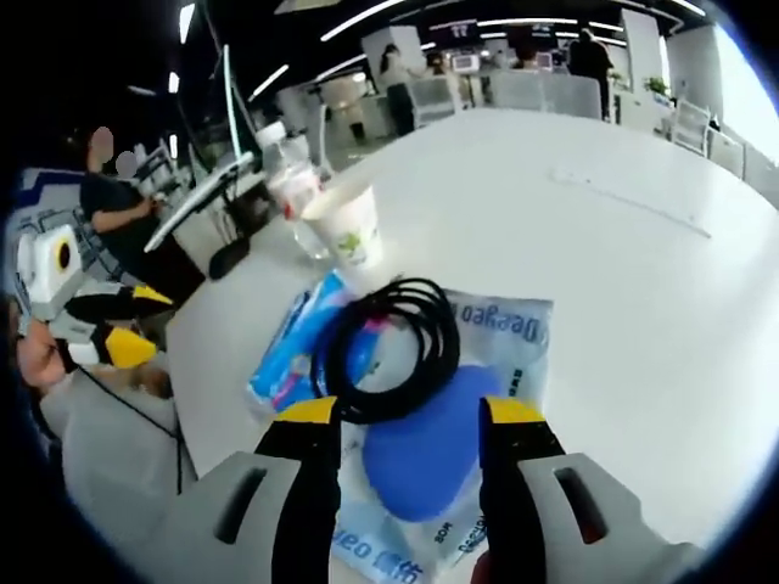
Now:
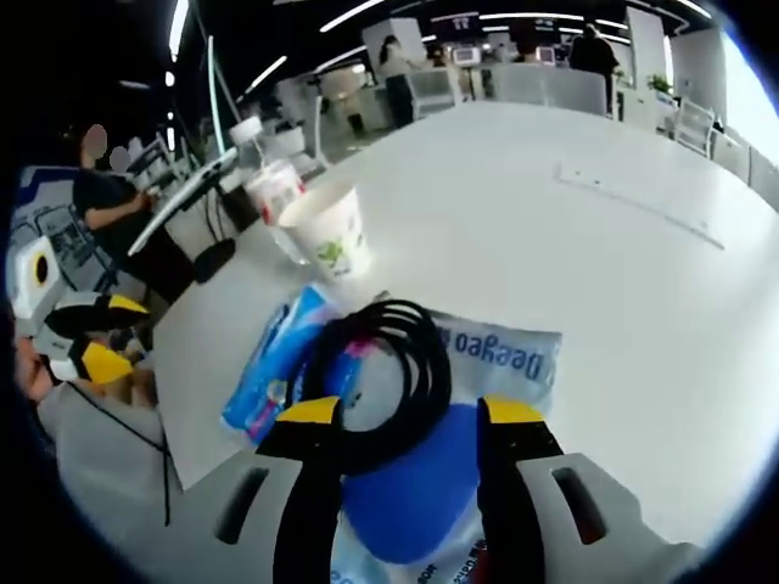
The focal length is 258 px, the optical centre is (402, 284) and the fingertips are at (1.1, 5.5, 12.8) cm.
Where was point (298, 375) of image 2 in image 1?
[321, 350]
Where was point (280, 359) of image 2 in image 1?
[303, 337]
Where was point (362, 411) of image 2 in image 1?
[381, 375]
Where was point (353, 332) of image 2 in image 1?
[370, 311]
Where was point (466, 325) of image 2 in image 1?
[471, 299]
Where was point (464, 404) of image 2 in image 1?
[470, 365]
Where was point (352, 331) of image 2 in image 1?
[369, 311]
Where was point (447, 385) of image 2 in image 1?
[456, 350]
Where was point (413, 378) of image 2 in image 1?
[426, 347]
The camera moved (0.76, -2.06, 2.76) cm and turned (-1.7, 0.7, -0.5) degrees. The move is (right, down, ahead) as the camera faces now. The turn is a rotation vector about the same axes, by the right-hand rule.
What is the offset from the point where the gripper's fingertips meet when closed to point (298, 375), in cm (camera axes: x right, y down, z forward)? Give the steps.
Same point in image 1: (321, 350)
Lens distortion: too large to triangulate
Estimated depth: about 16.6 cm
Right of the camera: about -7.4 cm
Down from the camera: about 6.5 cm
From the fingertips = (right, down, depth) - fingertips = (-7.4, 6.5, 16.6) - (1.1, 5.5, 12.8) = (-8.5, 1.0, 3.8) cm
Between the fingers? no
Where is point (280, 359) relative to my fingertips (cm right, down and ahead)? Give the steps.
Same point in image 1: (303, 337)
Lens distortion: too large to triangulate
Estimated depth: about 17.2 cm
Right of the camera: about -9.1 cm
Down from the camera: about 5.6 cm
From the fingertips = (right, down, depth) - fingertips = (-9.1, 5.6, 17.2) - (1.1, 5.5, 12.8) = (-10.2, 0.1, 4.4) cm
Between the fingers? no
